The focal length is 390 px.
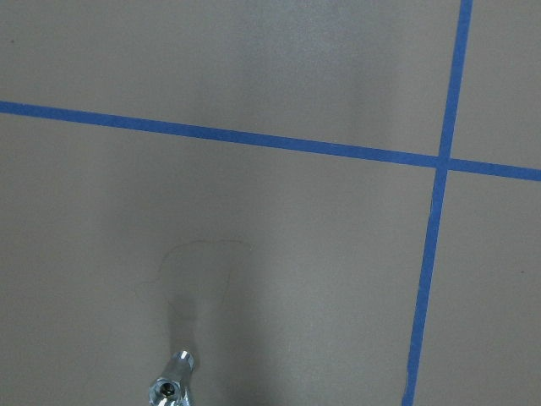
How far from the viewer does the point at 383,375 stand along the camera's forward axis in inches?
13.60

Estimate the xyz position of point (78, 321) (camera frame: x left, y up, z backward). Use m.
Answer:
(0.171, -0.107, -0.345)

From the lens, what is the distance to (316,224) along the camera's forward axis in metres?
0.341

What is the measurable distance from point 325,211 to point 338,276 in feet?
0.190

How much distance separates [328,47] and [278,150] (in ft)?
0.321

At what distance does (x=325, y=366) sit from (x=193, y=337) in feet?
0.395

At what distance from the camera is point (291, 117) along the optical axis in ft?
1.106

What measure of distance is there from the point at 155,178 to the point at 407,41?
0.248 meters

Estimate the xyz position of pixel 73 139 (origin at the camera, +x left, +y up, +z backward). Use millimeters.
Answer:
(171, 54, -339)

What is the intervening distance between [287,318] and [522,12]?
333 millimetres

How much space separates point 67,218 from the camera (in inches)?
13.46

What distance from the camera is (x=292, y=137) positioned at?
338 millimetres

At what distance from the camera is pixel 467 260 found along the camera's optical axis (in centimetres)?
34.1

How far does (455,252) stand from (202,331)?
0.233 metres

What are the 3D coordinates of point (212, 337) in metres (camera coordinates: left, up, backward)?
(0.051, -0.120, -0.345)

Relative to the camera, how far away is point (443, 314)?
0.343 meters

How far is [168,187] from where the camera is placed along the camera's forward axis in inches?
13.40

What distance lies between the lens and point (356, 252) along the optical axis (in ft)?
1.120
